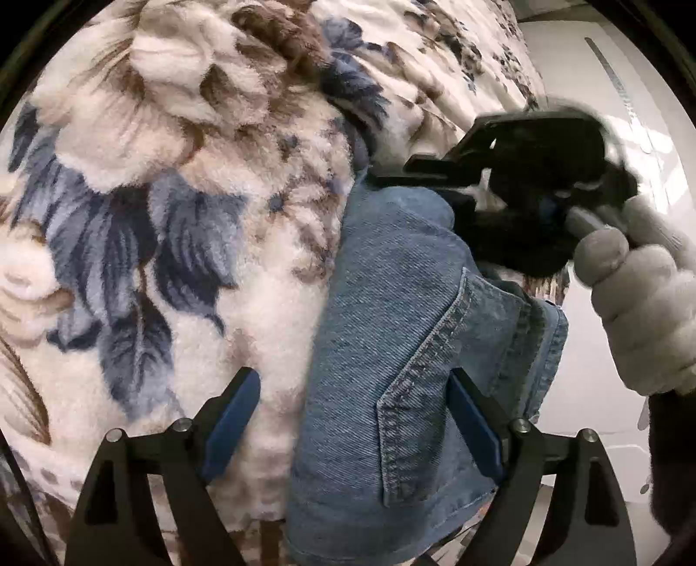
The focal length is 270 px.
| the folded pants at (390, 348) distance from lens (mm) | 104 |
| the floral blanket at (174, 217) distance from lens (mm) | 87 |
| the point at (397, 196) distance from lens (mm) | 118 |
| the point at (303, 128) distance from lens (mm) | 113 |
| the point at (413, 238) distance from lens (mm) | 110 |
| the point at (316, 205) distance from lens (mm) | 125 |
| the point at (371, 319) depth (from camera) (mm) | 110 |
